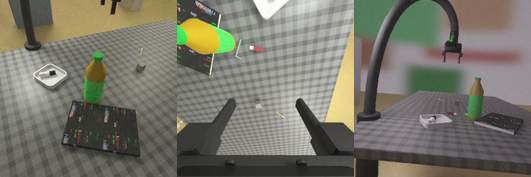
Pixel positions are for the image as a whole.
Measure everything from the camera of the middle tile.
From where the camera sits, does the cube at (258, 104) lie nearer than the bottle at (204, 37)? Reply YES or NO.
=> NO.
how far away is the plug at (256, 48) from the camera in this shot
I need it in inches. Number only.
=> 12.1
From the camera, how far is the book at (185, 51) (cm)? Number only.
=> 30.8
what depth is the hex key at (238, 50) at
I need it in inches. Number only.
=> 12.5
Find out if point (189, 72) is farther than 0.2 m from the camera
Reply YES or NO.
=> YES.
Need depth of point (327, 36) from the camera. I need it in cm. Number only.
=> 30.3
